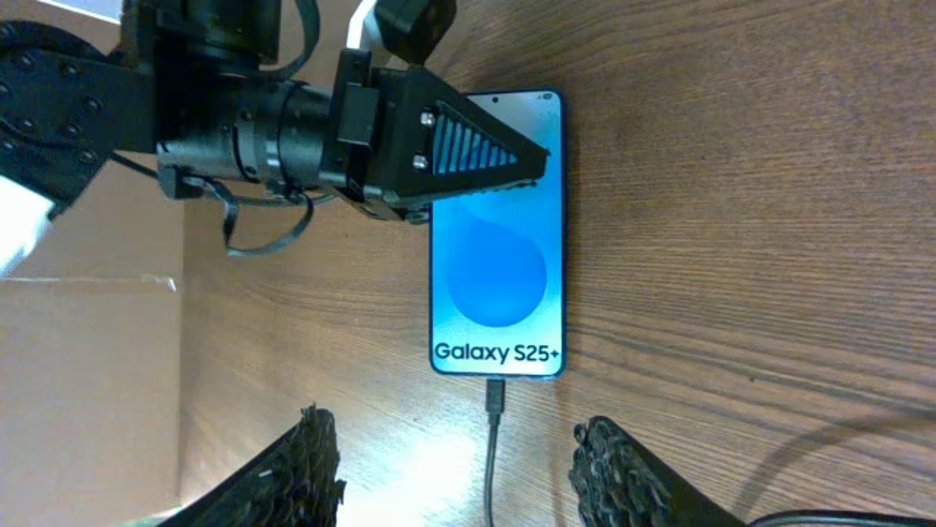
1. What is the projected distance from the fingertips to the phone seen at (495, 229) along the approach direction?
18.0 centimeters
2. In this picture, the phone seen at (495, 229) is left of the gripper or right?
right
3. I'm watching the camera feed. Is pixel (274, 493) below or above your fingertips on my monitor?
below
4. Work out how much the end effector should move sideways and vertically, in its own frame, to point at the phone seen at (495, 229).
1.6 centimeters right, 2.3 centimeters down
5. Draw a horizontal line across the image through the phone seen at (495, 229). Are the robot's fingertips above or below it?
below
